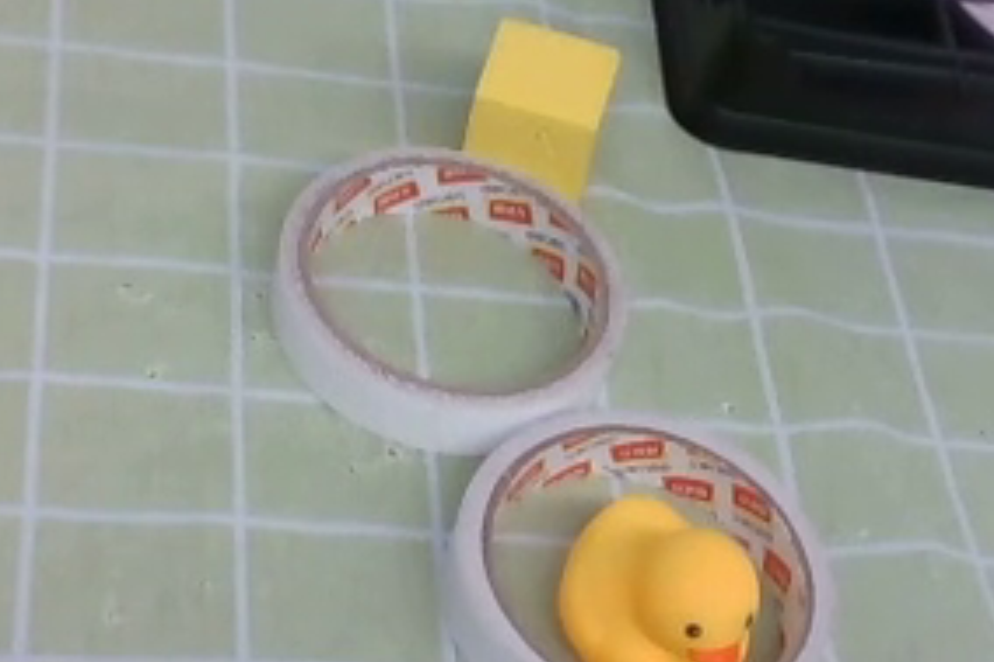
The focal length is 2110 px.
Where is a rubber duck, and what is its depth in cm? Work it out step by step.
Pixel: (652, 593)
Endpoints: (569, 560), (746, 652)
Apparent size = √((746 − 569)² + (652 − 560)²) = 199 px
Real size ≈ 4.8 cm
Distance = focal length × real size ÷ apparent size = 2110 × 4.8 ÷ 199 = 50.9 cm
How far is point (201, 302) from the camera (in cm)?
54.6
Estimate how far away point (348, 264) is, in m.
0.57
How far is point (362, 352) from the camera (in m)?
0.53
